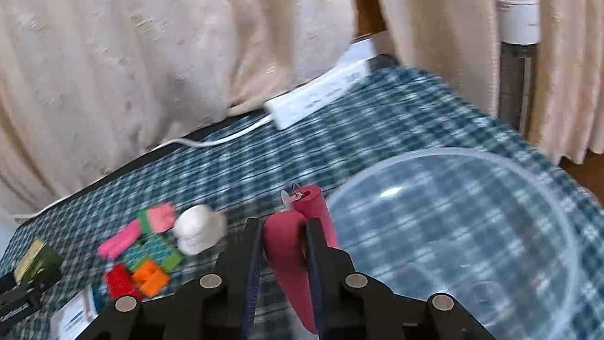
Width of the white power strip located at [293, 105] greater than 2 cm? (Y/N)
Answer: Y.
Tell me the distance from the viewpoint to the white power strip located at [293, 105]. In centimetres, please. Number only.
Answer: 43.4
